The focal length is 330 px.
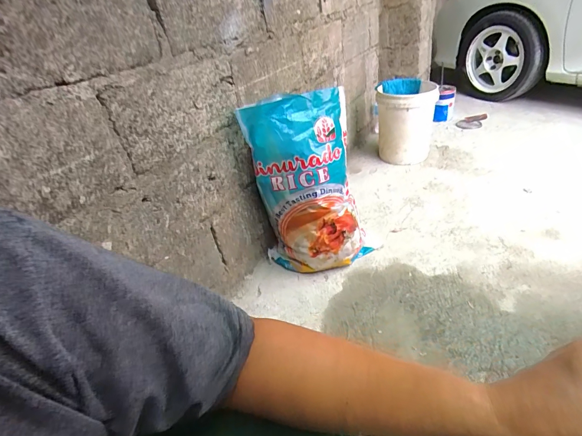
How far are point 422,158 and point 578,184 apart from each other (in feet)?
2.36

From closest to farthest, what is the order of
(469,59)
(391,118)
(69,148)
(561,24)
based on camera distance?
(69,148)
(391,118)
(561,24)
(469,59)

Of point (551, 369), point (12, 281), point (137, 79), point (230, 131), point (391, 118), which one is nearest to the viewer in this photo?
point (12, 281)

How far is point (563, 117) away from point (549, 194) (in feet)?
3.52

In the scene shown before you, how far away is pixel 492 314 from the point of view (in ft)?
3.21

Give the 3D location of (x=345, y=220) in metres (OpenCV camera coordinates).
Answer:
(0.186, 0.009, 1.102)

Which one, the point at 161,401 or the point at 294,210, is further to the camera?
the point at 294,210

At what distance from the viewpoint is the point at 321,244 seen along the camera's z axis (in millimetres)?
1107

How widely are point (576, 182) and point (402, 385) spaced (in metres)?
1.76

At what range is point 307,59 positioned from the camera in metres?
1.34

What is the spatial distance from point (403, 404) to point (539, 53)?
2.60 meters

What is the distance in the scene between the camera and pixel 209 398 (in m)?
0.28

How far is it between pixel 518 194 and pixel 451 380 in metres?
1.47

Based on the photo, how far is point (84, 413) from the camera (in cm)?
20.4

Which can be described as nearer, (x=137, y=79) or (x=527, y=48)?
(x=137, y=79)

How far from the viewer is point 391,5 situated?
174.2 centimetres

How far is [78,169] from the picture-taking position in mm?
681

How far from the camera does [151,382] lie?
23.6 centimetres

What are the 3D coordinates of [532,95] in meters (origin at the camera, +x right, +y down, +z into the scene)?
(1.656, -0.842, 2.144)

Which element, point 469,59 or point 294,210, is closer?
point 294,210

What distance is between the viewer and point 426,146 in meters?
1.77

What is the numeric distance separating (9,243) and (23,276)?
0.02 metres

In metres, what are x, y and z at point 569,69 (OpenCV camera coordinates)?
(1.706, -0.908, 1.898)
